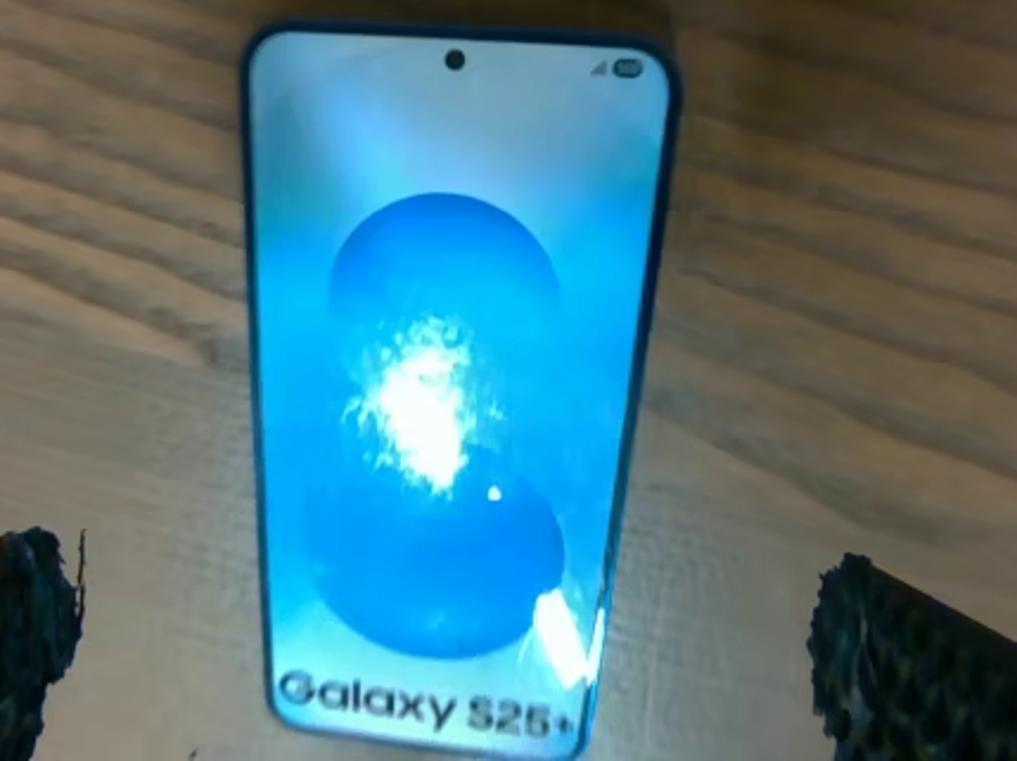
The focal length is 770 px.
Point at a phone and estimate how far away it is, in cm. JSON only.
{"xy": [456, 148], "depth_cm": 13.1}
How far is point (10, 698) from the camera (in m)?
0.087
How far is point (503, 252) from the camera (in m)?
0.136
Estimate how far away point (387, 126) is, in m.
0.131
